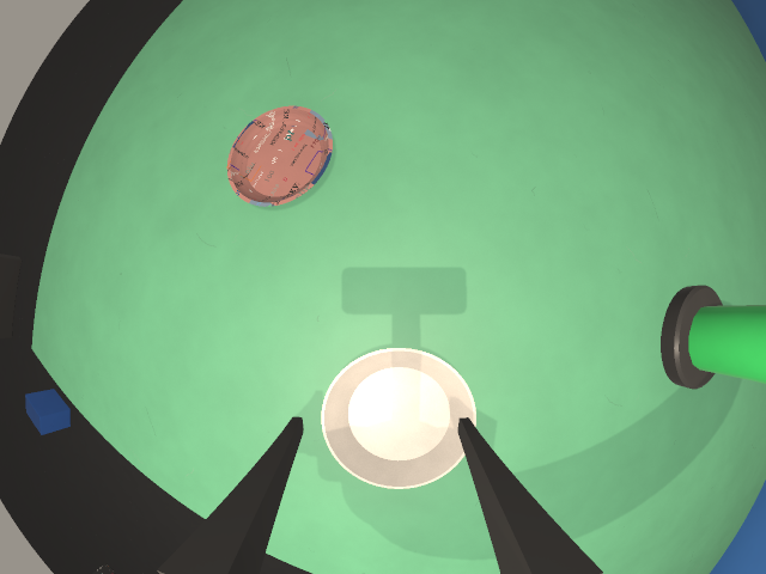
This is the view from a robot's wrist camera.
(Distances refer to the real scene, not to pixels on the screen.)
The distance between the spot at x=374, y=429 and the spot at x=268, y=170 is 19.9 cm.
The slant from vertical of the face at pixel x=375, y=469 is 41°.
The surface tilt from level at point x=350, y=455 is 50°.
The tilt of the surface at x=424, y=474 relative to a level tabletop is 50°.
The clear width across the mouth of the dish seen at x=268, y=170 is 7.7 cm.
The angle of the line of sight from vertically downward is 5°.
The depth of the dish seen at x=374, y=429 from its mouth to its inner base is 1.5 cm.
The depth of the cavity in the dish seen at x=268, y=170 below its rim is 1.2 cm.
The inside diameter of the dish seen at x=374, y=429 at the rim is 9.2 cm.
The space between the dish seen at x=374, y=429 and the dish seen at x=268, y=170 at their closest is 11.0 cm.
